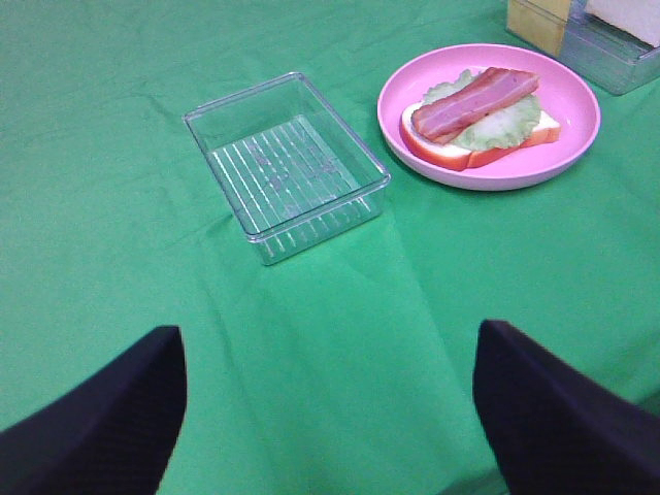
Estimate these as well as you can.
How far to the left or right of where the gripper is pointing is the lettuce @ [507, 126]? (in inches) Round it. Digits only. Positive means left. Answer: -7
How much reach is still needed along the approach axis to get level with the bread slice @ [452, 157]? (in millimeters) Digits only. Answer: 365
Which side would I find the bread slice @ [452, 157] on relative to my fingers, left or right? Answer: right
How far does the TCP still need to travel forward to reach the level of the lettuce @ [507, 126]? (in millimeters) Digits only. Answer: 386
